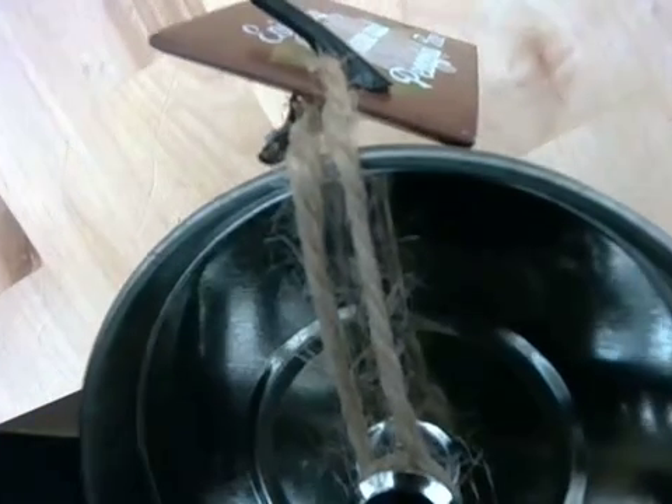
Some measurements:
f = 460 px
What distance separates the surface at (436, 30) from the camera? Roughly 12.0 cm from the viewpoint.
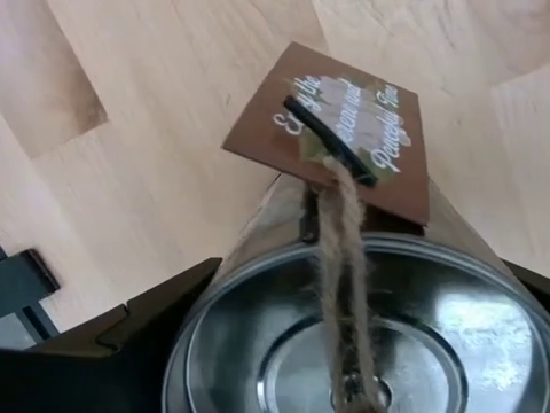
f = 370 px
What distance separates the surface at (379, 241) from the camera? Roughly 6.6 cm from the viewpoint.
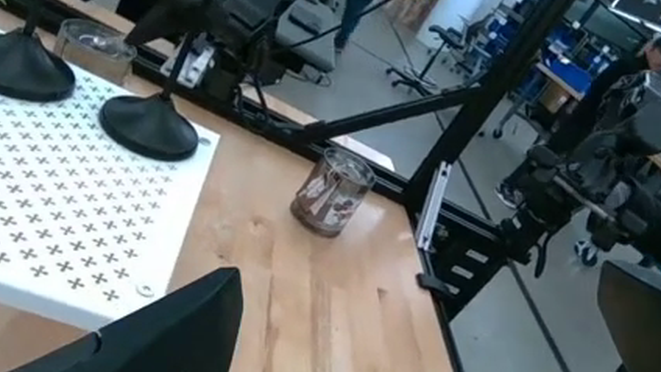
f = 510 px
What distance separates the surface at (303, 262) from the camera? Roughly 58.5 cm from the viewpoint.
